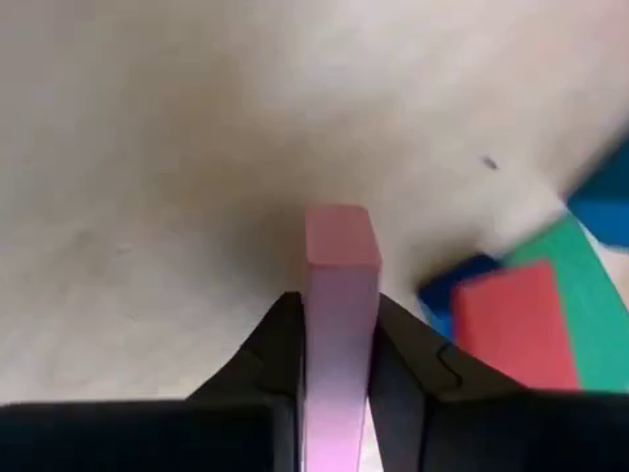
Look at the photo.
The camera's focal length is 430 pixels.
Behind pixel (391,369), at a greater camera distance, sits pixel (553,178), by 5 cm.
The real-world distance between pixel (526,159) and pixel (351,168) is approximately 5 cm.
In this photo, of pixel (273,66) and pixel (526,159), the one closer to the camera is pixel (273,66).
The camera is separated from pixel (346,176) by 11 cm.
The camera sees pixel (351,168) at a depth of 11 cm.
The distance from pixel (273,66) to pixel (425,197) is 5 cm.
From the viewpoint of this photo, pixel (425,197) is 12 cm away.
